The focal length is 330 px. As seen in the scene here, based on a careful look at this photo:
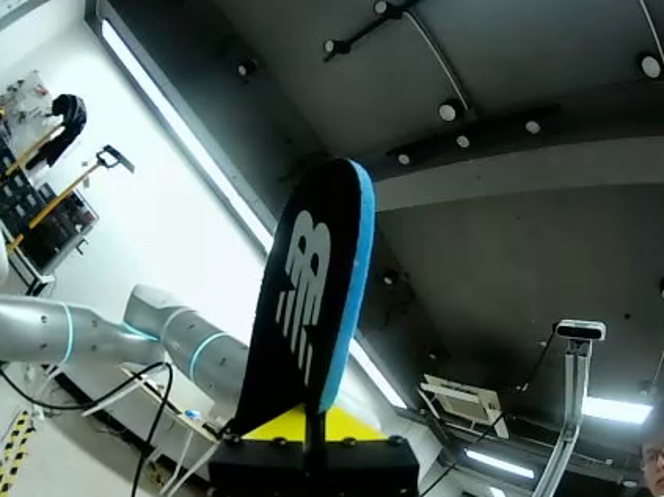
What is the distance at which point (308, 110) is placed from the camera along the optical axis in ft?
9.49

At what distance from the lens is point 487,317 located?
3114 mm

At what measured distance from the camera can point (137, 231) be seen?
8.739ft

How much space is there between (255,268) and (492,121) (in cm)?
259.7

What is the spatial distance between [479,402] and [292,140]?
3413mm

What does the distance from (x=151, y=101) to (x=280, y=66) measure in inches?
54.50

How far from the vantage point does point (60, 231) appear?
76.17 inches

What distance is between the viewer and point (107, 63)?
248.9 cm

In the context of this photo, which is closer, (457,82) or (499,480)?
(457,82)

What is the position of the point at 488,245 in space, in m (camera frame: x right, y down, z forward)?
(1.340, -0.053, 2.606)

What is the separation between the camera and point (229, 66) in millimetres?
2927

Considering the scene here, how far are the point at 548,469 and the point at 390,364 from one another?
3.63 metres

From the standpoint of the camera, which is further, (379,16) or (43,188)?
(43,188)

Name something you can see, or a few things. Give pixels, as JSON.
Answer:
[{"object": "insole", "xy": [306, 281]}]

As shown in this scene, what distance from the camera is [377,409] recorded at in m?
4.27

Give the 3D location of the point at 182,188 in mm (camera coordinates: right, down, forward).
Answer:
(-1449, -615, 2983)

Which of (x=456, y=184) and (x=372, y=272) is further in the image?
(x=372, y=272)

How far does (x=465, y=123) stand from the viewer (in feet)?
6.67
